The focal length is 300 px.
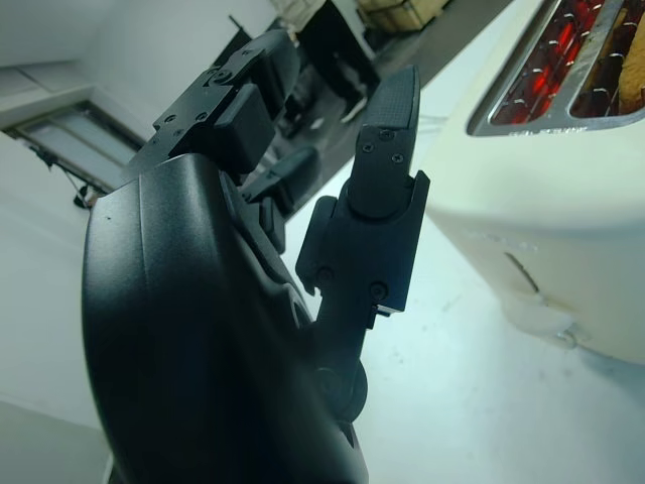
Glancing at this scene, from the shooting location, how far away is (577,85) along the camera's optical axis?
0.13 metres

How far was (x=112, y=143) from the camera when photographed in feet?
6.50

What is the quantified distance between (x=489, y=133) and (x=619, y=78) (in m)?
0.06

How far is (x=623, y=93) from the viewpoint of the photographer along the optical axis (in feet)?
0.40

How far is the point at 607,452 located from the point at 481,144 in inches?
7.09

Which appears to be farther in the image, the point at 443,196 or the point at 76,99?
the point at 76,99

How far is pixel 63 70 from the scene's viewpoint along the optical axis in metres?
2.10

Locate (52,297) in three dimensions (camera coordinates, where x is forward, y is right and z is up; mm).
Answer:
(1149, -1016, -247)

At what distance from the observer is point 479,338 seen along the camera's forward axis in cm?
22.9

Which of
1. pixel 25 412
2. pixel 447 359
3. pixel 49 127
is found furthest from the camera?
pixel 49 127

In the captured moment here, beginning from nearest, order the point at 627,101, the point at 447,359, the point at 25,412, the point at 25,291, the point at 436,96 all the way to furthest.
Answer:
the point at 627,101, the point at 447,359, the point at 436,96, the point at 25,412, the point at 25,291

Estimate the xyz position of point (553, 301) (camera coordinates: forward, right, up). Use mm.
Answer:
(150, 121, -34)

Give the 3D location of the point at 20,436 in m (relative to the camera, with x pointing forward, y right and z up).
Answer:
(0.865, -0.894, -0.613)

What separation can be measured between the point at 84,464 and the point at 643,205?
1.41 m

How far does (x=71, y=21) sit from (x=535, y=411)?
9.602 ft

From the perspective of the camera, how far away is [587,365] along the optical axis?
18.0 cm

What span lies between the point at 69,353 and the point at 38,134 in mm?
1350

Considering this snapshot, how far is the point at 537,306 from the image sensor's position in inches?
6.07

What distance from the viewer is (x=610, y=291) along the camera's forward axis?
11.9cm

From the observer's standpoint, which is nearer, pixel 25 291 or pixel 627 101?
pixel 627 101

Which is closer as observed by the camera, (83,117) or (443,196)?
(443,196)

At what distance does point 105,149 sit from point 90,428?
1615 mm

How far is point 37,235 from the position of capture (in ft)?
4.09
